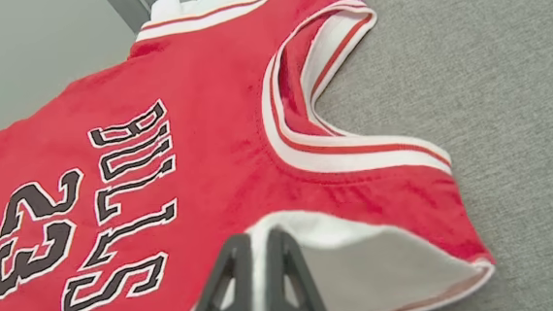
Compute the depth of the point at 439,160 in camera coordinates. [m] ~0.202 m.
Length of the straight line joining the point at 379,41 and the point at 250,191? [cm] ~11.4 cm.
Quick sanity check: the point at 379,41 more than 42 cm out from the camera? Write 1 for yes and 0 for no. 0
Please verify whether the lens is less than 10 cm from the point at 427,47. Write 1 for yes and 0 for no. 0
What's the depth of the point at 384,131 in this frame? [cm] ~24.0 cm.
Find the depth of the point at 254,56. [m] ~0.313 m.
